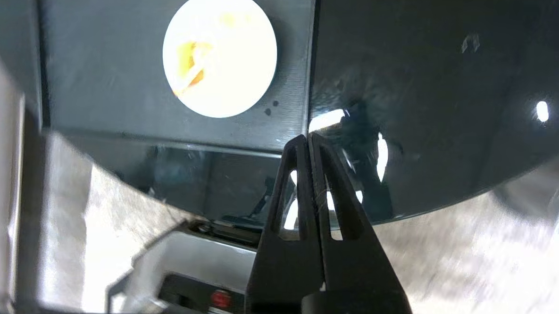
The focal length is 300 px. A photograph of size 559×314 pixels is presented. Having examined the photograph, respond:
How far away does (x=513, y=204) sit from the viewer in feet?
2.26

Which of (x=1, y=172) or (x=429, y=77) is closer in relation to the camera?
(x=429, y=77)

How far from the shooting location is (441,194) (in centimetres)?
31.5

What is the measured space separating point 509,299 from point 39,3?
1083 mm

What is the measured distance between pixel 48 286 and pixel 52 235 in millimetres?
238

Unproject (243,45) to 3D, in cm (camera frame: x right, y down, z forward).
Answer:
(-3.8, -11.9, 32.4)

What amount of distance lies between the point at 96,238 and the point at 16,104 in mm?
471

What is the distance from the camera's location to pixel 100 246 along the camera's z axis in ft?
3.37

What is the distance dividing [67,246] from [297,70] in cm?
111.6

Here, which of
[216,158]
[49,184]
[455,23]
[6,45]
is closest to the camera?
[455,23]

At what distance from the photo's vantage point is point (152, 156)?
0.39 m

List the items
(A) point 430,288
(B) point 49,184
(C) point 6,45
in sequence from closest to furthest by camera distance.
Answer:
(C) point 6,45
(A) point 430,288
(B) point 49,184

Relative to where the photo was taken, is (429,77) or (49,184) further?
(49,184)

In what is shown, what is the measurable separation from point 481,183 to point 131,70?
1.387 ft

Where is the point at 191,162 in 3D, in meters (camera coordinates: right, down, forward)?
(-0.109, 0.008, 0.381)

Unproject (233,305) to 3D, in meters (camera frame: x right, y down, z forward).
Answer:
(-0.089, 0.291, 0.593)

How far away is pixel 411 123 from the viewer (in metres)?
0.32

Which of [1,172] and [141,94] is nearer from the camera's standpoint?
[141,94]

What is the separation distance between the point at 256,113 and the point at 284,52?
0.07m

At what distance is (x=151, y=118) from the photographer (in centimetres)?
38.5

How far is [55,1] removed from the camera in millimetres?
403

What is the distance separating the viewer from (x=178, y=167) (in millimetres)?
386

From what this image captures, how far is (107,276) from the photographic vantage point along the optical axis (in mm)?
1054
